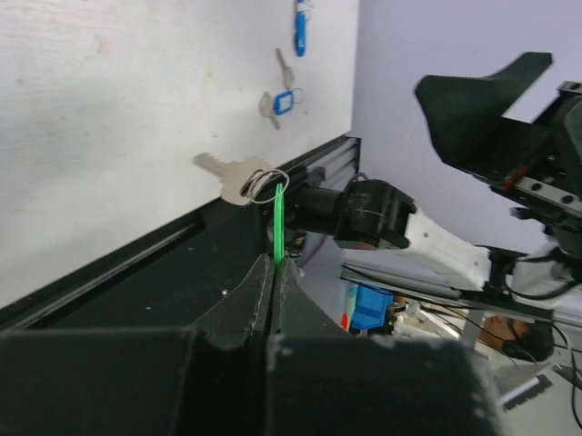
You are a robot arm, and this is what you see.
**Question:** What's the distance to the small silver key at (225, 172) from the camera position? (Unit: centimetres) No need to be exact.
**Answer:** 34 centimetres

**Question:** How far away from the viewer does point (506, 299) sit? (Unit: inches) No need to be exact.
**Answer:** 21 inches

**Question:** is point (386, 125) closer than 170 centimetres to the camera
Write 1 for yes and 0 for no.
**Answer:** 1

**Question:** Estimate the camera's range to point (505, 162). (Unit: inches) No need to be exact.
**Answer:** 9 inches

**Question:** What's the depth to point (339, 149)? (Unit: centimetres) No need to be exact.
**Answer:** 65 centimetres

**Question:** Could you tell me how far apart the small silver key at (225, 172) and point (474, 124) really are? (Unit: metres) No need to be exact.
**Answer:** 0.21 metres

